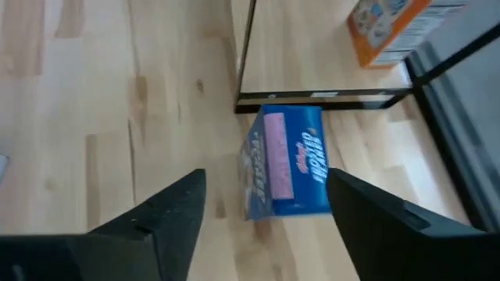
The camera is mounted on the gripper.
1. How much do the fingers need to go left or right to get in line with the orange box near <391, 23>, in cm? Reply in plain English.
The left/right gap between the gripper fingers and the orange box near <391, 23> measures 12.2 centimeters to the right.
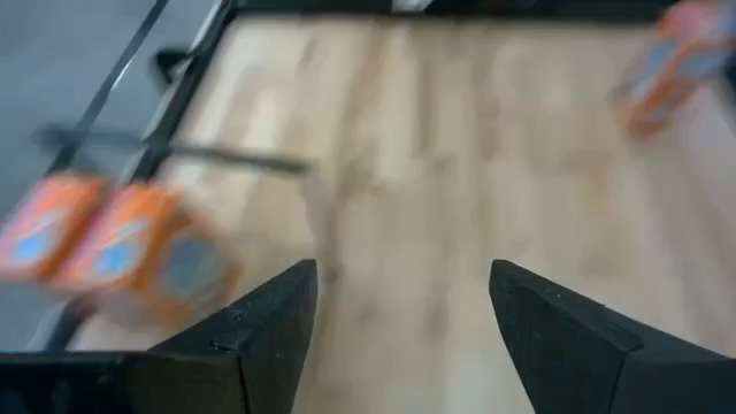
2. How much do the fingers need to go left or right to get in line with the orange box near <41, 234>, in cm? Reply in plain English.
The left/right gap between the gripper fingers and the orange box near <41, 234> measures 21.5 centimeters to the left.
